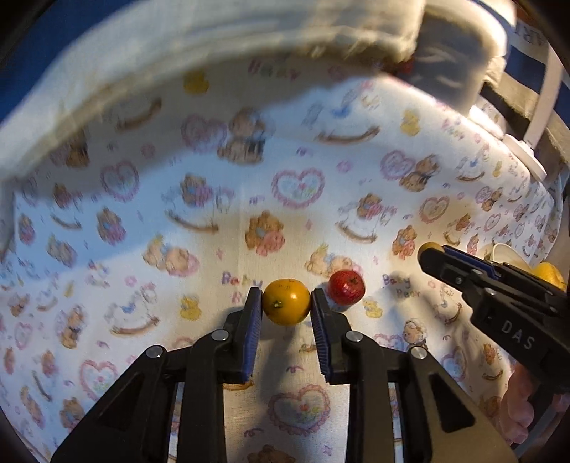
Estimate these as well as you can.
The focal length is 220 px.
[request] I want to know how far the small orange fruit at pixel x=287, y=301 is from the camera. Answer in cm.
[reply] 11.0 centimetres
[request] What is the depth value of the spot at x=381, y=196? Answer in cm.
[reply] 15.6 centimetres
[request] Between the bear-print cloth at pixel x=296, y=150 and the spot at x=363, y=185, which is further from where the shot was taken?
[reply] the spot at x=363, y=185
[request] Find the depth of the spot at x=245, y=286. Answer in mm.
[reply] 152 millimetres
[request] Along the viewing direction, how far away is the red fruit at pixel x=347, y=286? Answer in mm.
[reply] 139 millimetres
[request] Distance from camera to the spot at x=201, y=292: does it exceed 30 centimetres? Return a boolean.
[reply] false
